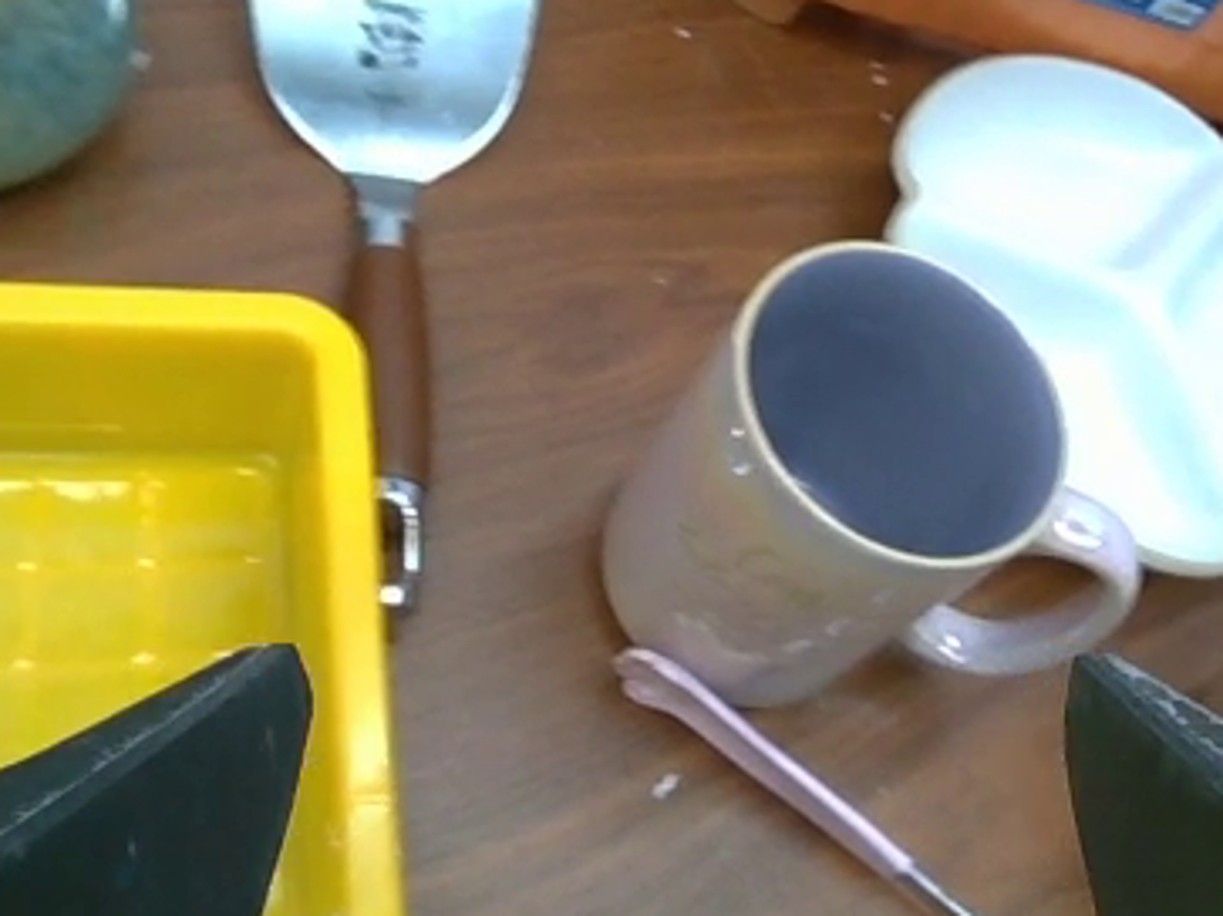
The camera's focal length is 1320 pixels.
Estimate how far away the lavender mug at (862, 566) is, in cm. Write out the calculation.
Actual size ≈ 12.2 cm
Edge pixels: (771, 702), (1020, 333)
Size in the image = √((1020 − 771)² + (702 − 333)²) = 445 px
Distance from the camera = focal length × actual size ÷ size in the image = 1320 × 12.2 ÷ 445 = 36.2 cm
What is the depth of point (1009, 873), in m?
0.389
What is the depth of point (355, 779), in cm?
27.4
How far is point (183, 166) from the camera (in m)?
0.392
